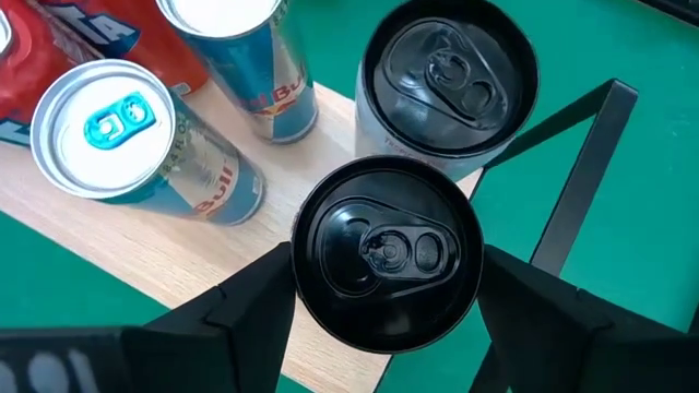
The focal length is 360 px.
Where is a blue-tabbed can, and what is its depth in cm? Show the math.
Location: (127, 151)
Opposite edges: (136, 207), (164, 86)
Apparent size = sqrt((164 - 136)^2 + (207 - 86)^2) = 124 px
Actual size ≈ 4.8 cm
Distance = focal length * actual size / apparent size = 360 * 4.8 / 124 = 13.9 cm
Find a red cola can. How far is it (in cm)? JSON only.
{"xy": [42, 48], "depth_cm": 15.5}
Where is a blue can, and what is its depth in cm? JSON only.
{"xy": [241, 33], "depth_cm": 13.4}
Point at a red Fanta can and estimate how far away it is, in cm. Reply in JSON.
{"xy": [125, 27], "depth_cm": 18.5}
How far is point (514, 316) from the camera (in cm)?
8.2
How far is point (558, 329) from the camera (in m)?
0.07
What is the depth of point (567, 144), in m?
0.30
